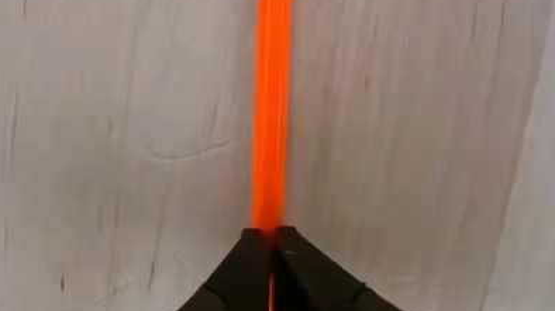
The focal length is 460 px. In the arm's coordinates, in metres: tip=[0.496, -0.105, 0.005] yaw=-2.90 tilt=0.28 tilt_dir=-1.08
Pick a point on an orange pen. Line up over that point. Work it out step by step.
Orange pen: at (273, 69)
Spot straight below the gripper: (264, 245)
Error right in the picture ≈ 0.002 m
Error up in the picture ≈ 0.043 m
Picture right, in the arm's axes = (cos(yaw), sin(yaw)) = (cos(-2.90), sin(-2.90)) = (-0.971, -0.239)
Picture up, in the arm's axes = (-sin(yaw), cos(yaw)) = (0.239, -0.971)
Move = error right × picture right + error up × picture up = 0.002 × (-0.971, -0.239) + 0.043 × (0.239, -0.971) = (0.008, -0.042) m
New position = tip + move = (0.496, -0.105) + (0.008, -0.042) = (0.504, -0.147) m
Length of the move = √(0.008² + (-0.042)²) = 0.043 m
Lined up already (within 0.02 m)? 0.043 ≥ 0.02, so no
